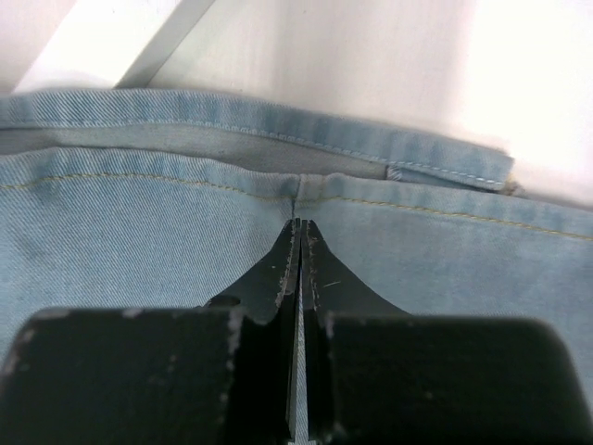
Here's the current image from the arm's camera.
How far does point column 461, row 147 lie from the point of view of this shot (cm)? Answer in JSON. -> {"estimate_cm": 15.5}
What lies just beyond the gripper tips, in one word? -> Garment
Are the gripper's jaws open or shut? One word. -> Shut
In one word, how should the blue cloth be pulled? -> Gently
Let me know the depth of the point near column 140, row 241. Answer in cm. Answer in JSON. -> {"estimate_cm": 15.7}
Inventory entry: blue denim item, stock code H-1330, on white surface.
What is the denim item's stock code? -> H-1330
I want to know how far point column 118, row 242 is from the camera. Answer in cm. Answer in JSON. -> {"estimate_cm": 15.6}
